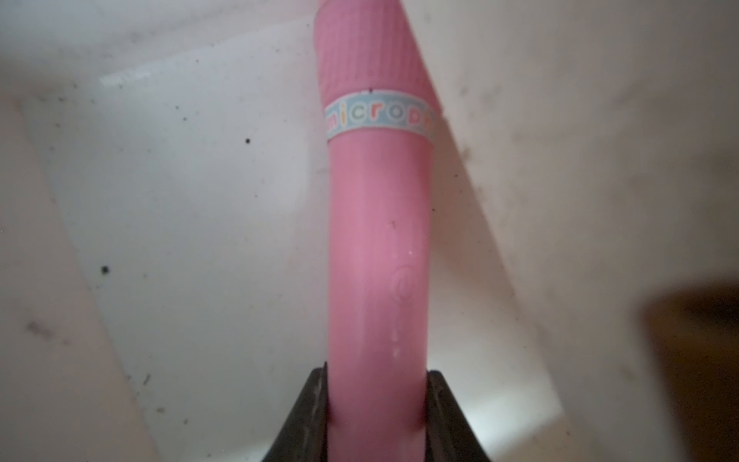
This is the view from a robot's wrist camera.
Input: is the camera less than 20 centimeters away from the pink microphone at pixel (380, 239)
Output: Yes
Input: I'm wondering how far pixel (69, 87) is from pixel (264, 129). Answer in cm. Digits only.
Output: 7.1
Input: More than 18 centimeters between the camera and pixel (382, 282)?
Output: No
